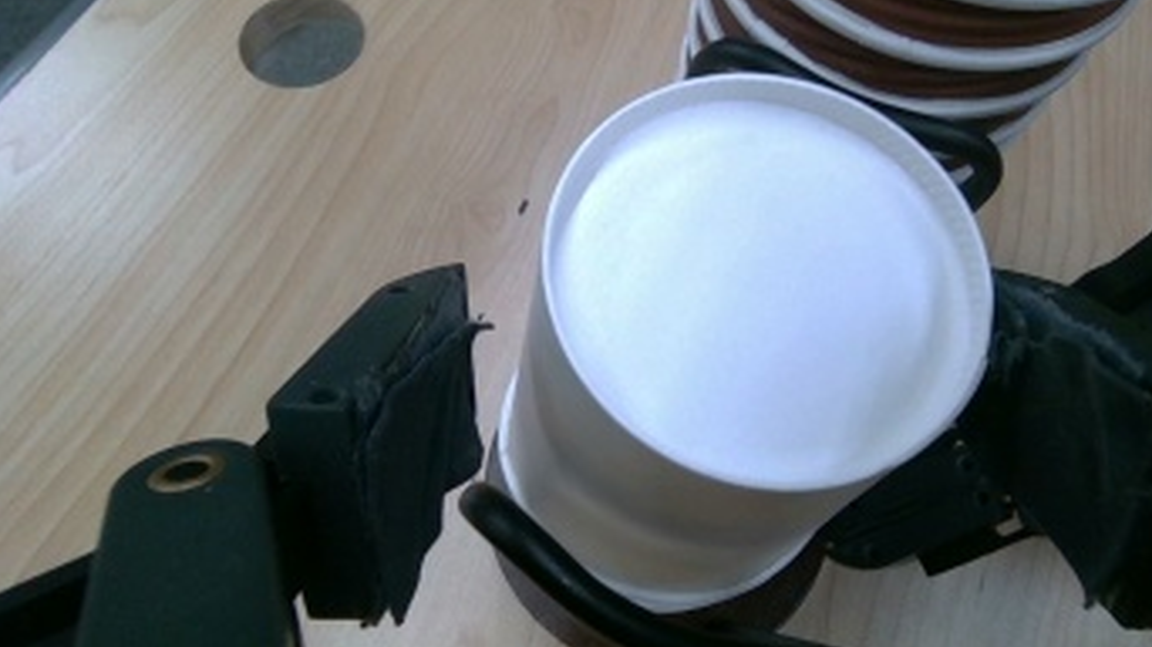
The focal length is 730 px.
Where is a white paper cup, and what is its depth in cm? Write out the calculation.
Position in the image: (756, 358)
Opposite edges: (567, 173), (875, 481)
Apparent span = √((875 - 567)² + (481 - 173)²) = 436 px
True span ≈ 5.7 cm
Distance from the camera = focal length · true span / apparent span = 730 · 5.7 / 436 = 9.5 cm
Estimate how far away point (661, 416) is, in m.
0.09
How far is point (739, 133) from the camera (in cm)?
11.0
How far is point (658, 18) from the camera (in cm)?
31.4
